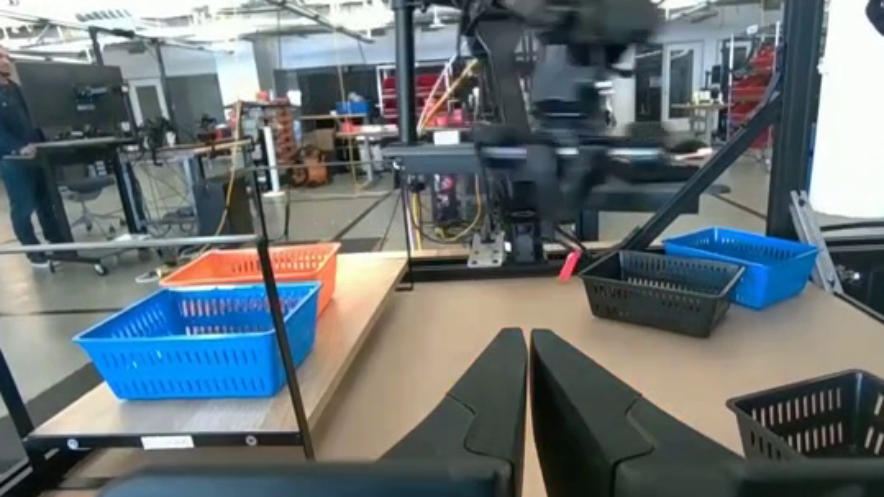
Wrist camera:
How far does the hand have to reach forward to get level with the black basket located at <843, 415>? 21.1 cm.
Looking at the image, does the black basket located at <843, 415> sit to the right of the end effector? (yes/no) yes
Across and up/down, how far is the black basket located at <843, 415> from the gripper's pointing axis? Right by 24.3 cm, then down by 17.2 cm.
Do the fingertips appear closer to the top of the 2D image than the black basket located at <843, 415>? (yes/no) Yes.
